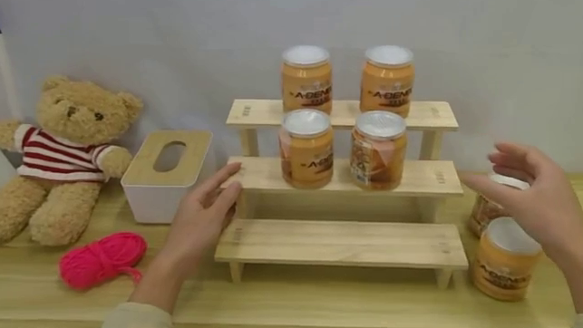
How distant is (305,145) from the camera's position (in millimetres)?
535

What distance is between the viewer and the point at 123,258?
60.5 centimetres

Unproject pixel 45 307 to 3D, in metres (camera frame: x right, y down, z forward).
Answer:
(-0.284, 0.182, 0.575)

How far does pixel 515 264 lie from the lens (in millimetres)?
526

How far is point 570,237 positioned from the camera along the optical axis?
414 millimetres

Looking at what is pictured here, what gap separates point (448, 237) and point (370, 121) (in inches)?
7.40

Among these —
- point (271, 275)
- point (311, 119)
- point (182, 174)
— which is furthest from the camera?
point (182, 174)

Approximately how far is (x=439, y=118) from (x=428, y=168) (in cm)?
7.4

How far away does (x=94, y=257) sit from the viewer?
0.585 meters

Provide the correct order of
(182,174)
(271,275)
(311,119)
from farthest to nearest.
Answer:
1. (182,174)
2. (271,275)
3. (311,119)

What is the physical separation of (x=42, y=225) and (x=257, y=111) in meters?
0.318

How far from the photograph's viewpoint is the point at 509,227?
52.7 cm

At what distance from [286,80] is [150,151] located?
0.252 m

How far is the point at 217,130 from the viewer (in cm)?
77.1

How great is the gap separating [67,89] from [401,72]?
48.4 cm

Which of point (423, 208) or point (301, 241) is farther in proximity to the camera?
point (423, 208)

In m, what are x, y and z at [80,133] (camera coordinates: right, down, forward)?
(-0.304, -0.050, 0.679)

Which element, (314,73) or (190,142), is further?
(190,142)

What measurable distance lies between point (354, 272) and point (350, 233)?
55mm

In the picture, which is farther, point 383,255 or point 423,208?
point 423,208

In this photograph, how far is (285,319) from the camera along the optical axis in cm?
54.5

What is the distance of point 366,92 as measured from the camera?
0.568 metres

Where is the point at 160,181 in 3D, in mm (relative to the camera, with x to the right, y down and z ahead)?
(-180, 25, 651)
